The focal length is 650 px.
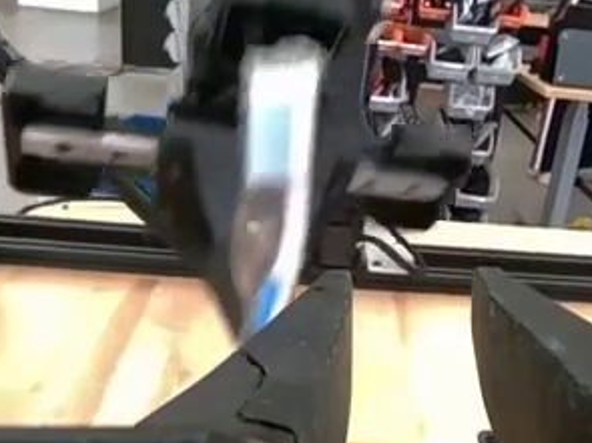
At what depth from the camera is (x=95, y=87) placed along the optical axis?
0.785 ft

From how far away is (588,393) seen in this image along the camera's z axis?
64mm

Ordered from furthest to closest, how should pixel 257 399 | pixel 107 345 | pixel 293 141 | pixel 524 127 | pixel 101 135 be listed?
pixel 524 127
pixel 107 345
pixel 101 135
pixel 293 141
pixel 257 399

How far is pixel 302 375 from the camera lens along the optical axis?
2.74 inches

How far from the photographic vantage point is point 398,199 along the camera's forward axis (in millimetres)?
294

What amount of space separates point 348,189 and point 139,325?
36.4 centimetres

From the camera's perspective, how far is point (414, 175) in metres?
0.282

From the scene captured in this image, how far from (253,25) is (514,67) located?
6.736ft

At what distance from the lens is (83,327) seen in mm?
574

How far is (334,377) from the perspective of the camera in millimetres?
77

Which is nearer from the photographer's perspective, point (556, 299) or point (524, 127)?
point (556, 299)

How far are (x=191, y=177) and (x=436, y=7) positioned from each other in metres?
2.027

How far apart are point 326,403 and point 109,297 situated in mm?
574

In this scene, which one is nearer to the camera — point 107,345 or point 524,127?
point 107,345

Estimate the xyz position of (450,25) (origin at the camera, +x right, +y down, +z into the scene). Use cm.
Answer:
(51.2, -64.8, 206.9)

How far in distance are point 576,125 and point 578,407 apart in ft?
8.608

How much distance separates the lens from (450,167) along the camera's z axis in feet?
0.900

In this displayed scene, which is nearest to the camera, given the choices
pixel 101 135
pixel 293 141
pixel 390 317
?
pixel 293 141

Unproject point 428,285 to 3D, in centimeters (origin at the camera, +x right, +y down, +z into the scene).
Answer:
(13.7, 6.5, 65.9)

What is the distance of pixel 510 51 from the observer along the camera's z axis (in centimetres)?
207.8

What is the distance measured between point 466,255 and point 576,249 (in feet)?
0.503

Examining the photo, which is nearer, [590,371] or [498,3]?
[590,371]

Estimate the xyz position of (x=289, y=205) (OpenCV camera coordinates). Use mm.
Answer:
(-2, -6, 232)
